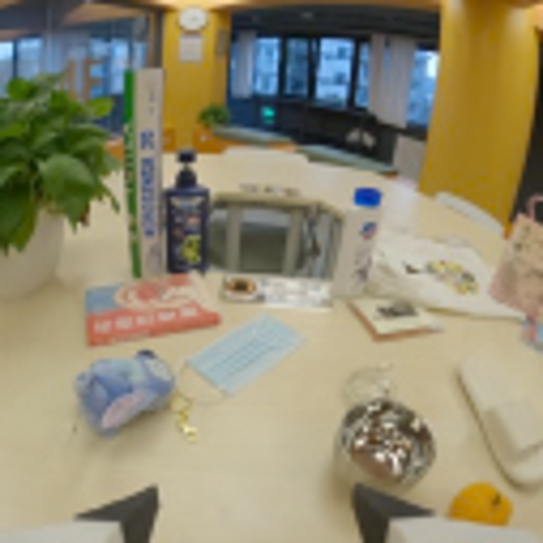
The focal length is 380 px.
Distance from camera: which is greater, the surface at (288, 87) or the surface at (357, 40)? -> the surface at (288, 87)
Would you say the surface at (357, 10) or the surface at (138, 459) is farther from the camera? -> the surface at (357, 10)
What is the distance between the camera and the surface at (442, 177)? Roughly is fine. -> 254 cm
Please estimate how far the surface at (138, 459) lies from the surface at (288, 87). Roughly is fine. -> 560 cm
